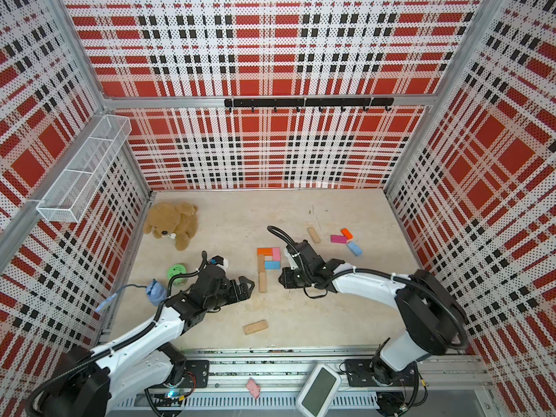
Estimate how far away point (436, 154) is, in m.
0.942
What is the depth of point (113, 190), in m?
1.001
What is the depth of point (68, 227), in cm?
76.1
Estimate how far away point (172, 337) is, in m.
0.559
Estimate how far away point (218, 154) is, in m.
1.125
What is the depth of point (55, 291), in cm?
71.0
